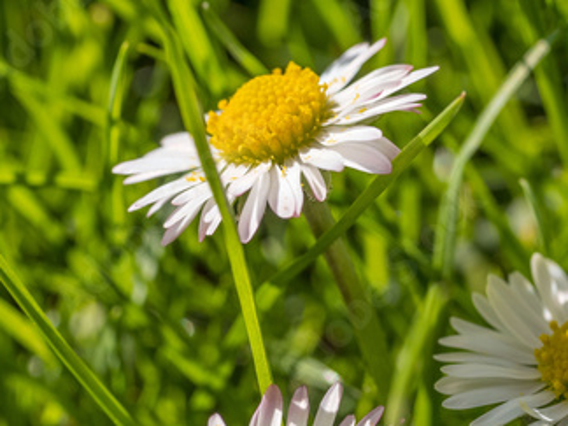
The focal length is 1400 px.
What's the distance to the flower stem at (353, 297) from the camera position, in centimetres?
10.7 cm.

